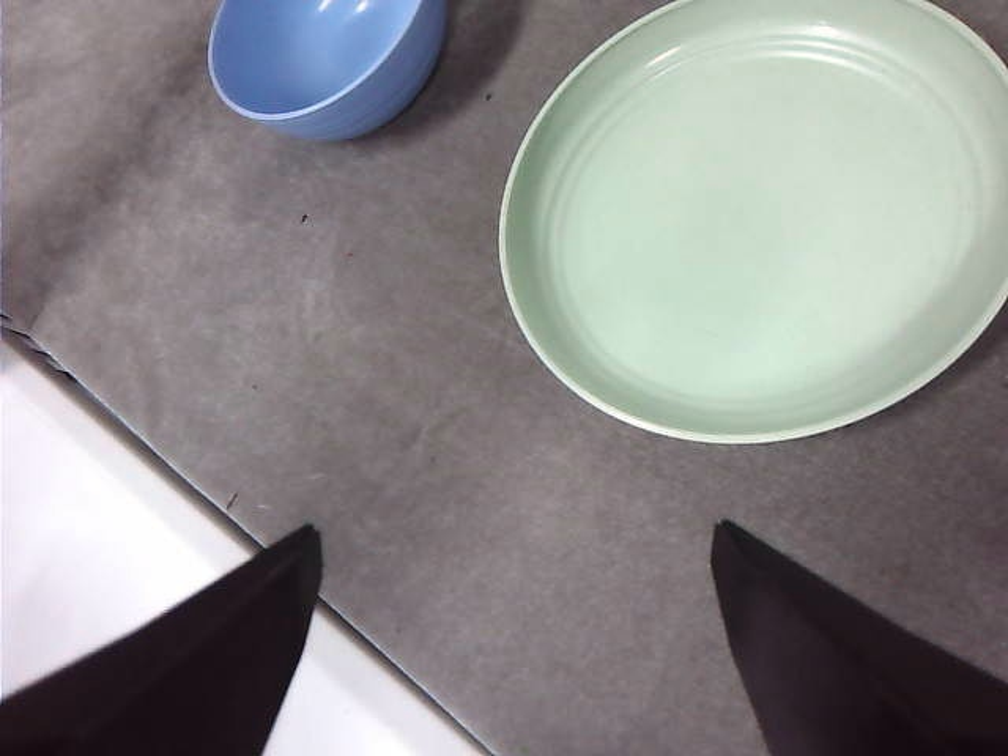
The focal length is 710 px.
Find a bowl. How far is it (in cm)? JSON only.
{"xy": [323, 65], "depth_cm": 42.1}
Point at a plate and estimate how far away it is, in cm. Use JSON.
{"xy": [756, 213], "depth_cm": 30.0}
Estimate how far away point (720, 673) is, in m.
0.26
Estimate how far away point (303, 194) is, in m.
0.40
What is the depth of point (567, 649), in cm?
27.9
